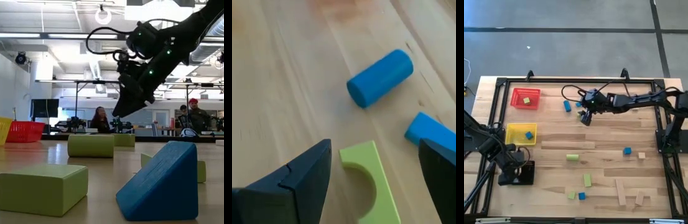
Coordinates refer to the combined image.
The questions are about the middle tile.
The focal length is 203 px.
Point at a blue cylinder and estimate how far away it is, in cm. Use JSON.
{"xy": [380, 77], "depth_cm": 18.5}
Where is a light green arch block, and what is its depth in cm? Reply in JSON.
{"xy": [382, 185], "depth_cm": 14.4}
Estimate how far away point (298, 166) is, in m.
0.074
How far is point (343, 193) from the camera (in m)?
0.169
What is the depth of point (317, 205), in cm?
8.1
